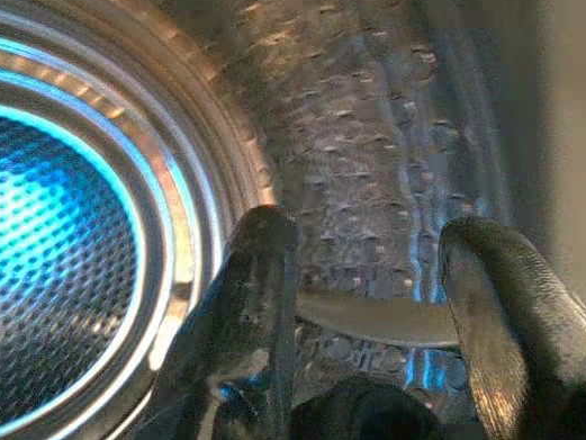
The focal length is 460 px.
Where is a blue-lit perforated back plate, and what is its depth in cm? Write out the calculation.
Pixel: (48, 258)
Edges: (48, 133), (48, 401)
Size in pixels = 401 − 133 = 268 px
Real size ≈ 26.7 cm
Distance = focal length × real size / size in pixels = 460 × 26.7 / 268 = 45.8 cm
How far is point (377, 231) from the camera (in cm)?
40.1
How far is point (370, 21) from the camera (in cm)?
35.4
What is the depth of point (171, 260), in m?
0.51
